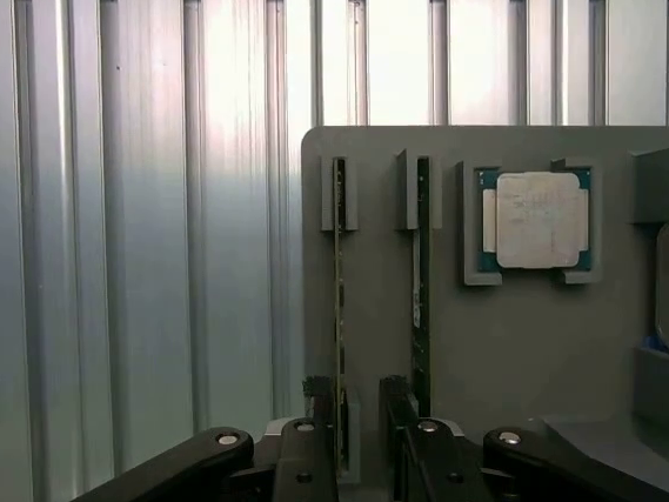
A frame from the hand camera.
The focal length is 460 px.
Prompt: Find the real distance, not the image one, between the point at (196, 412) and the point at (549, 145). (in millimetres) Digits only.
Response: 215

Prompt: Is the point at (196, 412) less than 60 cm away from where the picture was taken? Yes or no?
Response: yes

